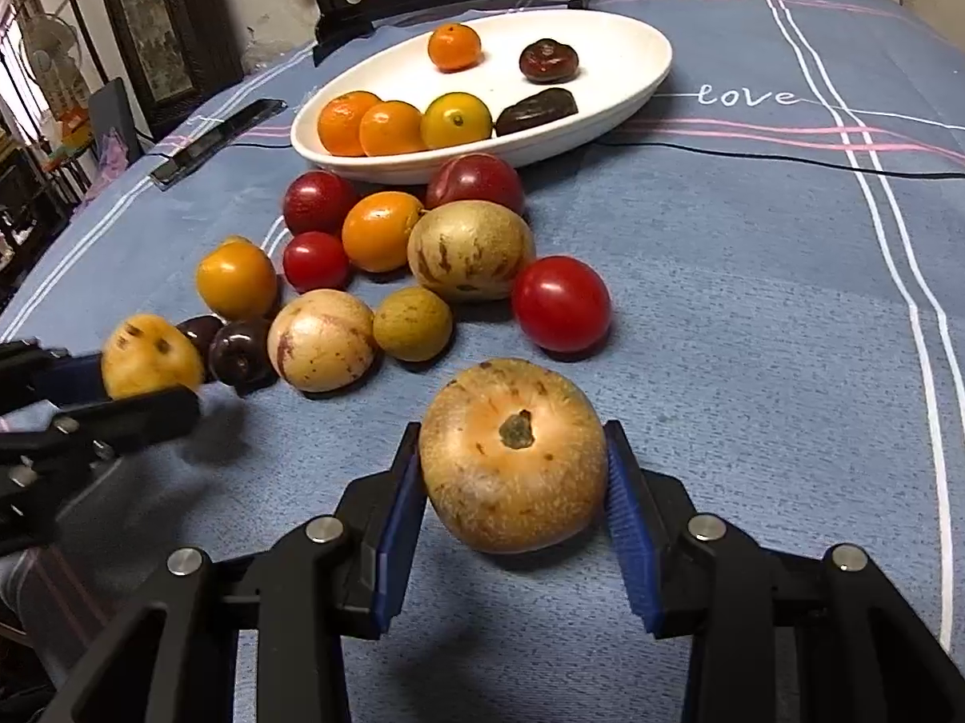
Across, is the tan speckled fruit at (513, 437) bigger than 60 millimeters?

no

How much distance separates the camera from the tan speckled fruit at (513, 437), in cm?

9.9 centimeters

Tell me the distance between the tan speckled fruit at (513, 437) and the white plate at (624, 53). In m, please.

0.301 meters

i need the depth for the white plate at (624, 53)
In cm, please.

30.6 centimeters

